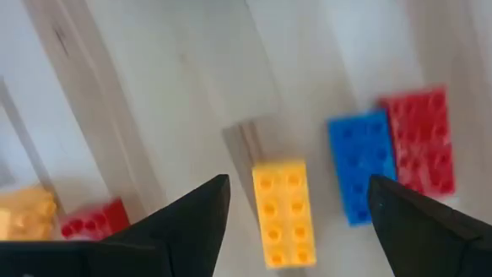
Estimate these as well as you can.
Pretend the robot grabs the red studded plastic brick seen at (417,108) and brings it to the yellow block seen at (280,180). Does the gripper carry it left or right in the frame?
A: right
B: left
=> B: left
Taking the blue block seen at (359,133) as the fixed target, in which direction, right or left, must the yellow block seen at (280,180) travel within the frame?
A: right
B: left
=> A: right
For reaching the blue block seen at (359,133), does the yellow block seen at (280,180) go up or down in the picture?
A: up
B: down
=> A: up
